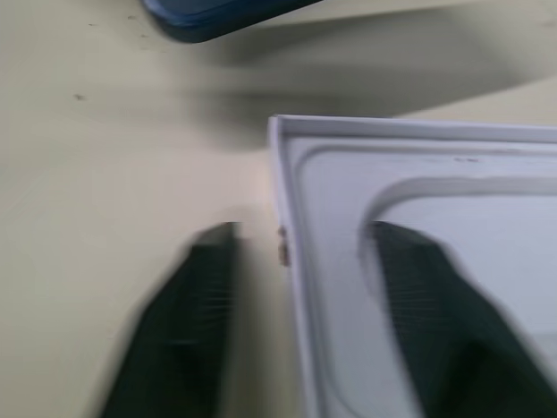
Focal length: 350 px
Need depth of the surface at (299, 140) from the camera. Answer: 122 millimeters
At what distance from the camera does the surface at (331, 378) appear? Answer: 88 millimeters
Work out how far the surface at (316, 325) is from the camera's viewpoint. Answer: 93 millimeters
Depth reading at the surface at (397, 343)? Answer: 80 millimeters
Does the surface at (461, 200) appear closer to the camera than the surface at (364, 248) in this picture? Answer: no
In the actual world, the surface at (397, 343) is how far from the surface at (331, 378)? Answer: 20 millimeters
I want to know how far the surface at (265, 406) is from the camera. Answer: 84 millimeters
